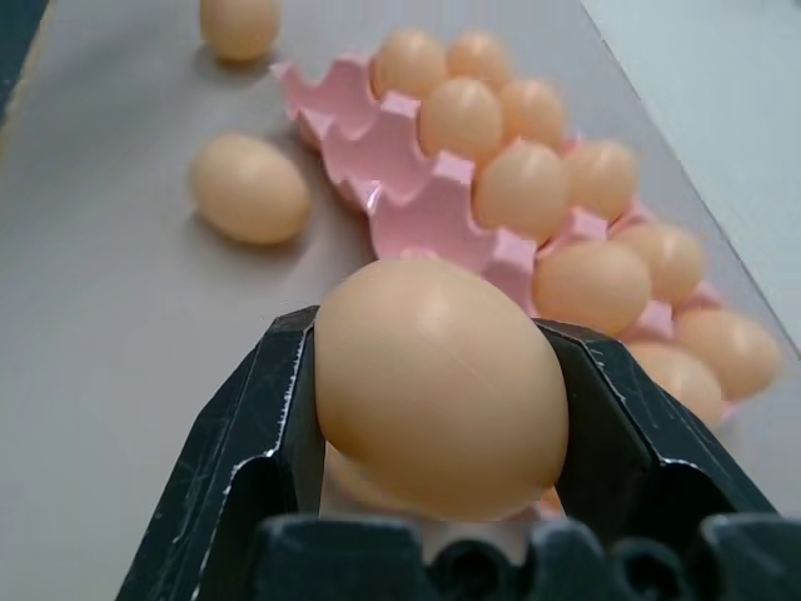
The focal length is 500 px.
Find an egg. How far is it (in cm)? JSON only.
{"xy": [441, 395], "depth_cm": 7.4}
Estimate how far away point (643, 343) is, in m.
0.19
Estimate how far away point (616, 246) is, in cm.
19.2
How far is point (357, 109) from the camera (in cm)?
24.8
